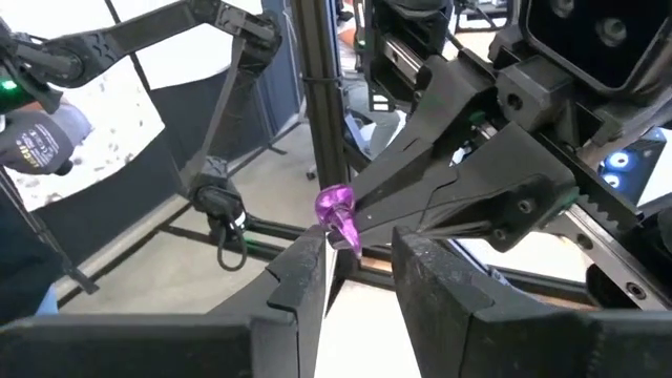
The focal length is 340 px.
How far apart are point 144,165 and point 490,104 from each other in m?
2.562

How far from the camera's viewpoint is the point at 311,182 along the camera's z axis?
8.446 ft

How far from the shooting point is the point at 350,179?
1.443ft

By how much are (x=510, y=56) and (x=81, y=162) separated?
7.645 feet

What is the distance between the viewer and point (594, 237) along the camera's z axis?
0.392 feet

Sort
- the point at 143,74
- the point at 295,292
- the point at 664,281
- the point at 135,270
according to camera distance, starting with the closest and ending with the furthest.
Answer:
the point at 295,292 → the point at 664,281 → the point at 135,270 → the point at 143,74

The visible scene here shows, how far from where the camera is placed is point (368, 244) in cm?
12.9

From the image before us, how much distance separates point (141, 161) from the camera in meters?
2.286

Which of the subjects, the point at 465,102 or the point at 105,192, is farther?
the point at 105,192

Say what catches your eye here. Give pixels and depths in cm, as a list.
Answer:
- trinket (336, 219): 12.0 cm

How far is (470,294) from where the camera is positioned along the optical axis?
0.066m

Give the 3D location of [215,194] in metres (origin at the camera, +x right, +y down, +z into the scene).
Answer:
(-0.197, 0.009, 0.579)

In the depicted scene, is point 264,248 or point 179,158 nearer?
point 264,248

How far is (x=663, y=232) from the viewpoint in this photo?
0.109 meters

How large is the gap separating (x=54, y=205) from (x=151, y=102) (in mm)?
859

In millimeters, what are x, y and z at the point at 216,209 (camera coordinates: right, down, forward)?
(-199, 34, 592)

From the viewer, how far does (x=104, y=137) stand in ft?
6.664

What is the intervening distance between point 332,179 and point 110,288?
1.960m
